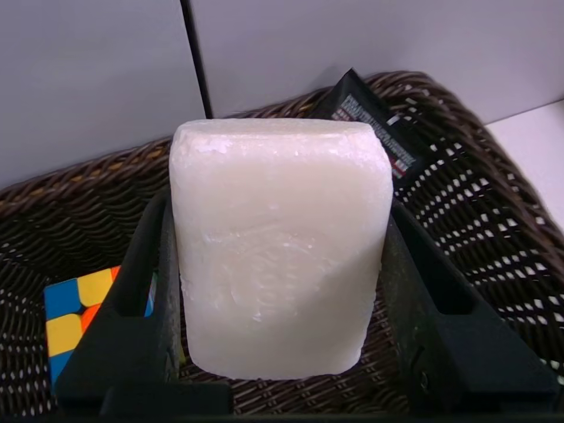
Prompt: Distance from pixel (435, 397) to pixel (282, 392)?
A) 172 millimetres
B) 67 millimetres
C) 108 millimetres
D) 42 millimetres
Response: A

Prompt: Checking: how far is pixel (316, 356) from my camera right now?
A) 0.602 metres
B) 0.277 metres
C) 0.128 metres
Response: C

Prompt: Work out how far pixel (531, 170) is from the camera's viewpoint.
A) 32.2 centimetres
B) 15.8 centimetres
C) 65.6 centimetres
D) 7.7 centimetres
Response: A

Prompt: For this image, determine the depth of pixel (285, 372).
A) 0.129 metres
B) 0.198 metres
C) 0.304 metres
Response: A

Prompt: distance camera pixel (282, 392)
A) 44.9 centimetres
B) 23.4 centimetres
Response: B

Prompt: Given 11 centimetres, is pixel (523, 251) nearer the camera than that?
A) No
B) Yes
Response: A

